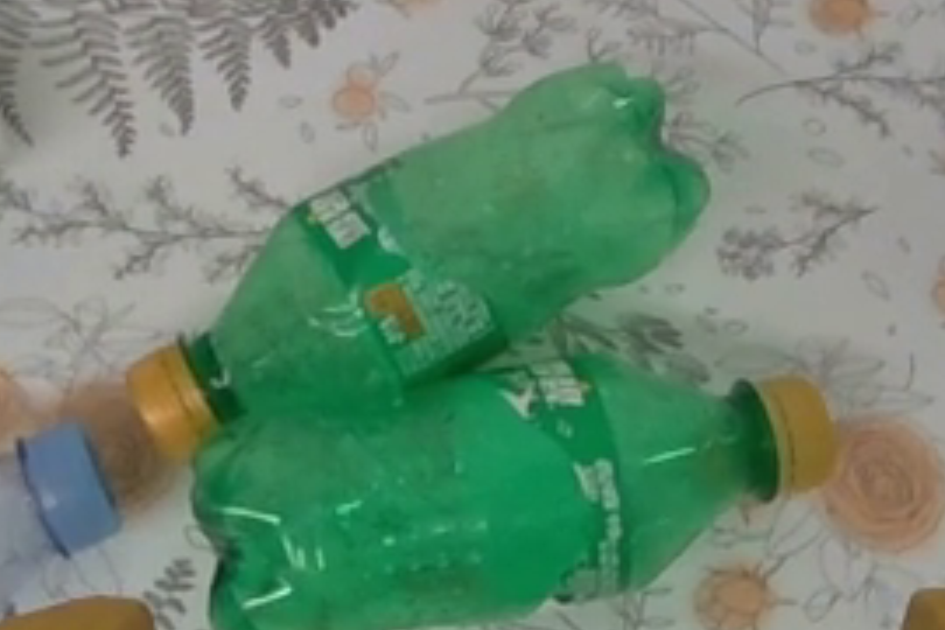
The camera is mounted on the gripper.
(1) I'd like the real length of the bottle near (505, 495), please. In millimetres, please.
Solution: 156 millimetres
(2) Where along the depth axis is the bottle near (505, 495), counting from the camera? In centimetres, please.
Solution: 32.2 centimetres
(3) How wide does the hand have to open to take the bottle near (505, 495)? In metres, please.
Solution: 0.055 metres
